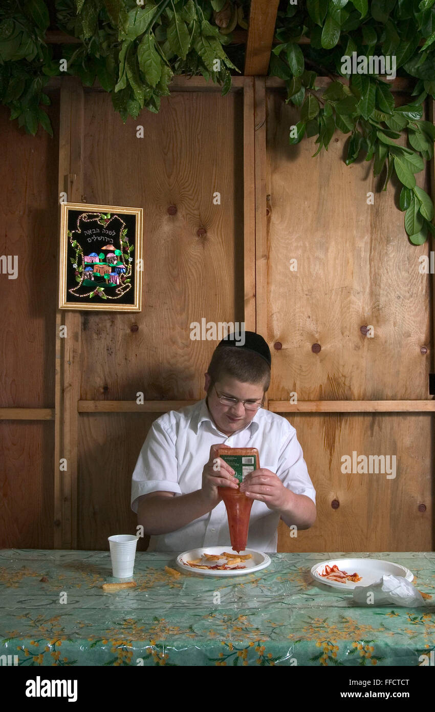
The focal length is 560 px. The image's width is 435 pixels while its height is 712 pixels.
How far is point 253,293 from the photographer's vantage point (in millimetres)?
2607

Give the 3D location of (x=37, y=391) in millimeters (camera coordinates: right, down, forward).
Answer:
(-845, 167, 2637)

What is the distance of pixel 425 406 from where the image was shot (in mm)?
2619

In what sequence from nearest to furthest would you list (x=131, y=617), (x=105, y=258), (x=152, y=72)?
(x=131, y=617) → (x=152, y=72) → (x=105, y=258)

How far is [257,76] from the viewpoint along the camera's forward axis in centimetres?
262

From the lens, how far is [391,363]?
2668 mm

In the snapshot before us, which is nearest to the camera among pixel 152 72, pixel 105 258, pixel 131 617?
pixel 131 617

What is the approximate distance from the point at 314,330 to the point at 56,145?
4.94 feet

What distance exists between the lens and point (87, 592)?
1440mm

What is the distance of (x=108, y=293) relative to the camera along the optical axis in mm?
2582

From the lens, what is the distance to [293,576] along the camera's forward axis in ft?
5.14

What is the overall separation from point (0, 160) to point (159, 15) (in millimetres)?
1103

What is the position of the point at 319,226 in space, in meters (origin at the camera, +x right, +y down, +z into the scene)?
(0.48, -0.61, 2.68)

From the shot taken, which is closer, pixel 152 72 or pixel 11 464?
pixel 152 72

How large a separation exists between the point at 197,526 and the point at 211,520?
6 cm

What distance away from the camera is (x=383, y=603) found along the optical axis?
53.1 inches

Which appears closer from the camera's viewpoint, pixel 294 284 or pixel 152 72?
pixel 152 72

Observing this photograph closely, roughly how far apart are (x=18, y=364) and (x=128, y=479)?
2.45ft

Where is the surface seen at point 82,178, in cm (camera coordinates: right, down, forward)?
(-63, -83, 262)

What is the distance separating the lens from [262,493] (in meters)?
1.72

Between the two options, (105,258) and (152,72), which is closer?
(152,72)

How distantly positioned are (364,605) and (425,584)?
263 mm

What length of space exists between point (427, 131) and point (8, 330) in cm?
217
